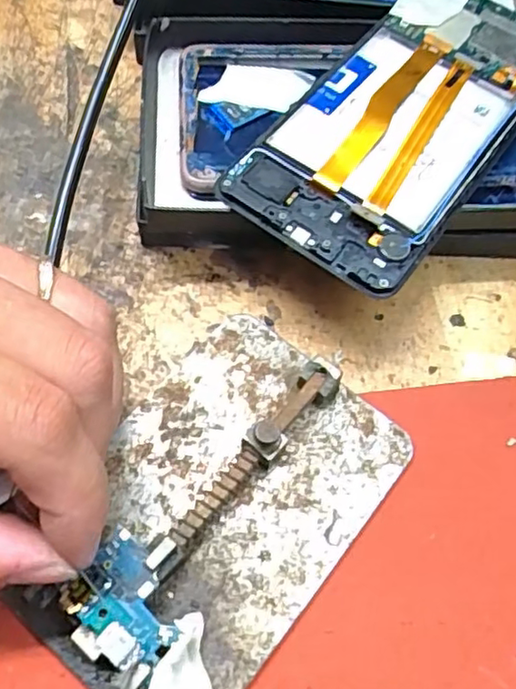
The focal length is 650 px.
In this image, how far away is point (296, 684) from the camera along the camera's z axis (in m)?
0.188

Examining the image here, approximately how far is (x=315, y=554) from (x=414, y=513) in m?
0.035

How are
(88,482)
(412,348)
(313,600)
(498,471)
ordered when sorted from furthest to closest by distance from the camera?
(412,348) → (498,471) → (313,600) → (88,482)

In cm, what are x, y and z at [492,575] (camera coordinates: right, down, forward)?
(7.2, 7.1, 20.3)

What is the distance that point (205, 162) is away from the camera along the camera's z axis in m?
0.241

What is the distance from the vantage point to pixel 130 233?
25.8 centimetres

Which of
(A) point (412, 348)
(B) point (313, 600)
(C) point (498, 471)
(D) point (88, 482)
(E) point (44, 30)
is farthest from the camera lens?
(E) point (44, 30)

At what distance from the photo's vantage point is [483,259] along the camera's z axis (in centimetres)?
25.9

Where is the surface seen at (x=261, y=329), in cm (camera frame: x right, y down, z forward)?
(0.1, -0.6, 23.5)

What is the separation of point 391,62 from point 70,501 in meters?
0.198

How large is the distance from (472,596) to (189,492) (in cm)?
9.2

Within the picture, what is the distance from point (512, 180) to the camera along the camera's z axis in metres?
0.243

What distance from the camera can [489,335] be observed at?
0.245 m

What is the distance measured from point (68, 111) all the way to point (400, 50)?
14.6 cm

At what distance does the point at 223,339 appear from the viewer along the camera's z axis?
231 mm

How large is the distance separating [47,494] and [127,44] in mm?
230

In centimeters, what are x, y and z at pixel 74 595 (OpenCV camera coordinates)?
(-4.9, 6.7, 17.7)

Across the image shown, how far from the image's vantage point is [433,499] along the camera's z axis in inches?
8.35

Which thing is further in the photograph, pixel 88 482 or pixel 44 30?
pixel 44 30

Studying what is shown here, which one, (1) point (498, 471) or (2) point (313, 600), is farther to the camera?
(1) point (498, 471)

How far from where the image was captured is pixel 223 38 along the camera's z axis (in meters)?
0.267

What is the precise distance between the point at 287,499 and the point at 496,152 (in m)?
0.145
